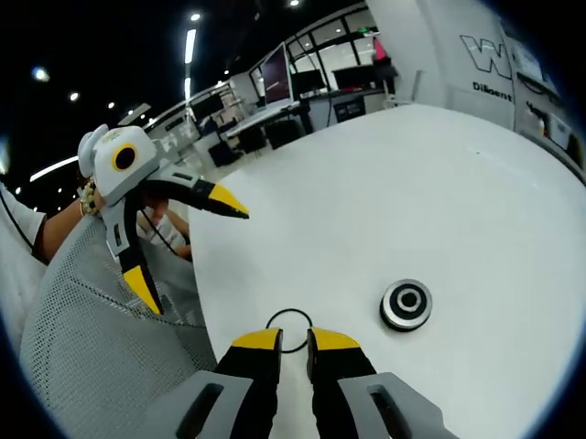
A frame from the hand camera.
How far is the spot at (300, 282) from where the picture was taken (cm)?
About 19.0 centimeters

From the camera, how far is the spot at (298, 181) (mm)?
About 346 millimeters

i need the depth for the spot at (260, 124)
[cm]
About 56.9 centimeters

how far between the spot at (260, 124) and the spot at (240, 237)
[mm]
About 475 millimeters

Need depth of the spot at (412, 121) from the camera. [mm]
About 485 millimeters

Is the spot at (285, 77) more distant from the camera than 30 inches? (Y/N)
N

